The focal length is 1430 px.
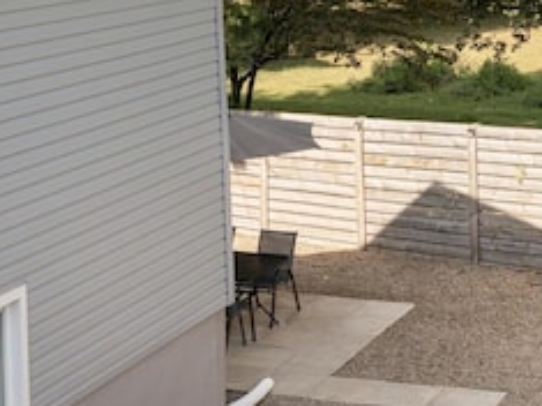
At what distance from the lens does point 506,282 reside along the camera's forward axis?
59.9 ft

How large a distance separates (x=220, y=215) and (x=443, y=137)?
21.5 ft

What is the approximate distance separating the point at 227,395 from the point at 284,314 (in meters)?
3.22

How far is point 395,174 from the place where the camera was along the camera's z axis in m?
19.7

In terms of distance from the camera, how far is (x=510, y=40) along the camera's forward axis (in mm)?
36377

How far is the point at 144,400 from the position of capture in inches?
475

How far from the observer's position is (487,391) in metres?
14.4

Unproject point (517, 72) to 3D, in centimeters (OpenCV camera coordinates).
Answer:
(551, -293, 3231)

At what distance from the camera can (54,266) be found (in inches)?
413

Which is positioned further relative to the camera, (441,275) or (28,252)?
(441,275)

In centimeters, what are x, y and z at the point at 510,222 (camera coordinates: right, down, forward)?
(310, 24, 1888)

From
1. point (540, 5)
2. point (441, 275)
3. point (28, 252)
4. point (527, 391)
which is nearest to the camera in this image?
point (28, 252)

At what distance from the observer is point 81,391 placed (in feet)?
36.1

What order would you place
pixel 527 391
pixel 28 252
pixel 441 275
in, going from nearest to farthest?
1. pixel 28 252
2. pixel 527 391
3. pixel 441 275

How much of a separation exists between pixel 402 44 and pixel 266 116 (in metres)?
6.63

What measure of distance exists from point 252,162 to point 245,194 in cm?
51

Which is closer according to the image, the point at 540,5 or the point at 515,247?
the point at 515,247

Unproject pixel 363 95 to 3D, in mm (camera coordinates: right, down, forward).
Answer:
(2002, -2339, 31198)

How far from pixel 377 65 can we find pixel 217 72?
18.0 metres

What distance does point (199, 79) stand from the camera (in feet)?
41.5

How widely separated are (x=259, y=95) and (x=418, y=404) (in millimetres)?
18281

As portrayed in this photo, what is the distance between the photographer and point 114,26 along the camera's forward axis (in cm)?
1123
